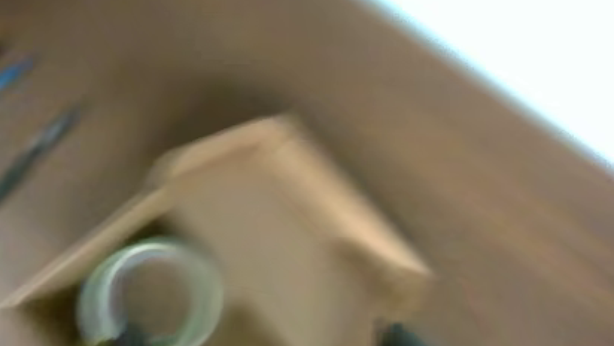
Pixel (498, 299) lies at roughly 477 mm from the camera.
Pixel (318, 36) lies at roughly 534 mm from the camera.
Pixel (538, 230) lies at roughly 503 mm from the camera.
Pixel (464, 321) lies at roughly 466 mm from the camera.
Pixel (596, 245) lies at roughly 507 mm from the camera.
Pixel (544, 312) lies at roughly 480 mm from the camera.
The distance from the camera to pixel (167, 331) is 425 mm.
